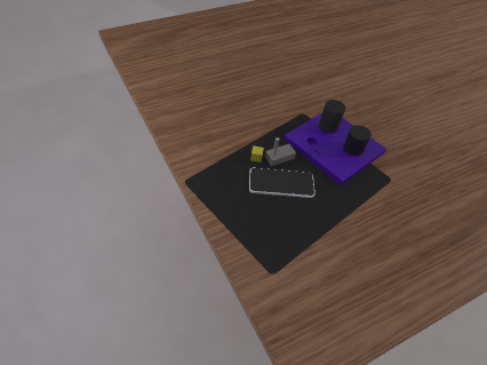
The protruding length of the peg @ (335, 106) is 6.7 centimeters.
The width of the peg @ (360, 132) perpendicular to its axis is 5.1 centimeters.
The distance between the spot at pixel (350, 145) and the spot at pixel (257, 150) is 22.3 centimeters.
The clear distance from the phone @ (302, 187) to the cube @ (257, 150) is 2.4 centimeters.
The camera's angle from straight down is 39 deg.
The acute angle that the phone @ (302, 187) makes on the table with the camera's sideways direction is 2 deg.
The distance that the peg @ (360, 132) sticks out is 5.4 centimeters.
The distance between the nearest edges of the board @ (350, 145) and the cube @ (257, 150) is 8.2 centimeters.
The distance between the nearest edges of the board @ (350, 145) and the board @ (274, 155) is 1.7 centimeters.
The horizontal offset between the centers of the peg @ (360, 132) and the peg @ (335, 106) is 9.2 centimeters.
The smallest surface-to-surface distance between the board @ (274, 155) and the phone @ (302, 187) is 1.5 centimeters.
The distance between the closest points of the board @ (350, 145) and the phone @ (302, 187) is 3.3 centimeters.
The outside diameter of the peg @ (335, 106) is 5.1 centimeters.
